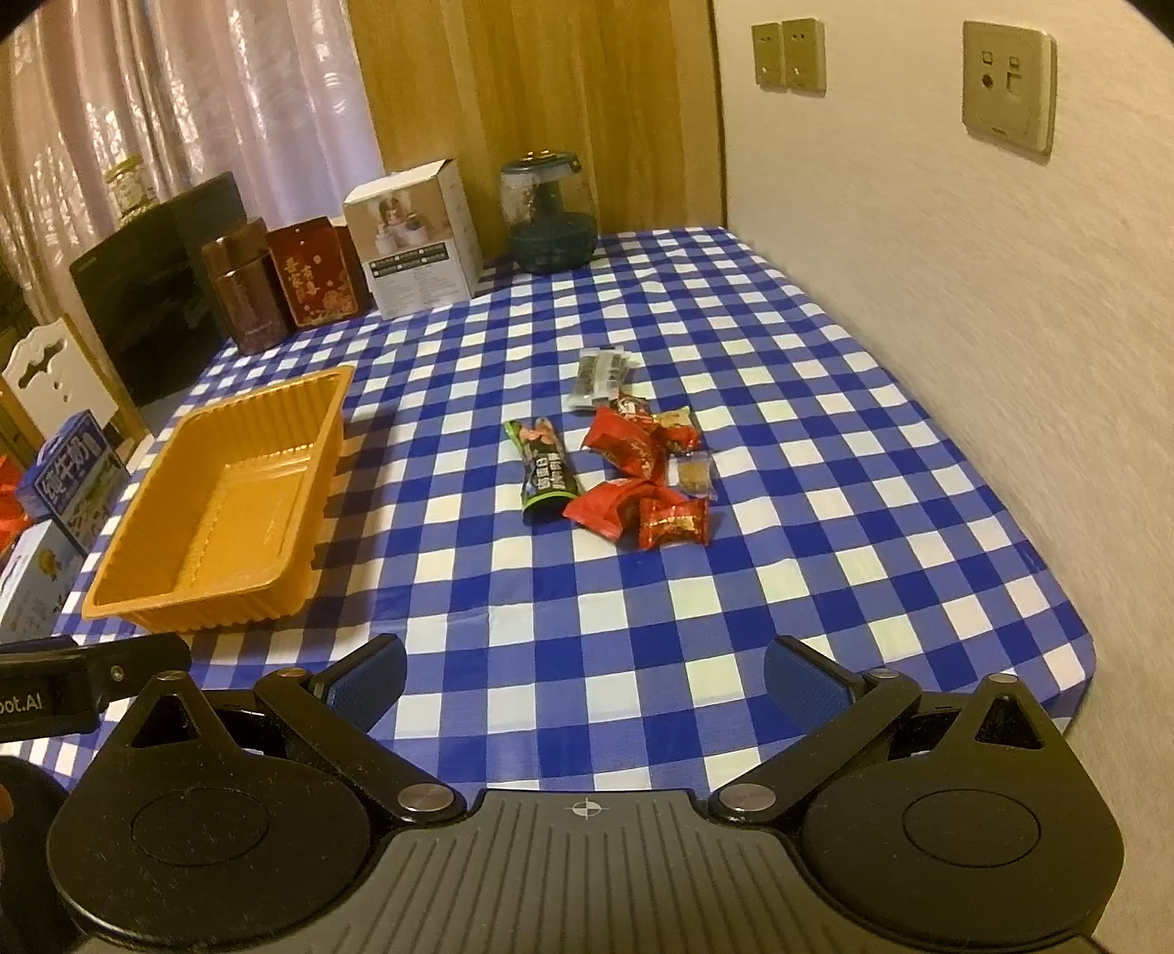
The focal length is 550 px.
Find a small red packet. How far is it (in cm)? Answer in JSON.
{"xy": [613, 435], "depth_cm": 37.4}
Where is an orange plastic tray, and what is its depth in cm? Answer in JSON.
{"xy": [213, 541], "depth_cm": 41.6}
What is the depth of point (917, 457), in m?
0.37
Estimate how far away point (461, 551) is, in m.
0.37
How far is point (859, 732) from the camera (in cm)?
6.6
